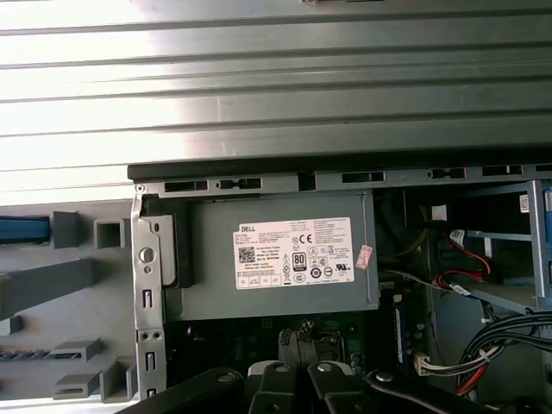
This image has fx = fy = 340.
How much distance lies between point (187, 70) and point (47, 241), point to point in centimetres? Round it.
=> 23 centimetres
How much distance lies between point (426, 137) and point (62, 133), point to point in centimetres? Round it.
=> 41 centimetres
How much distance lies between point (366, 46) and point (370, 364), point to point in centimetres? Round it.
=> 35 centimetres
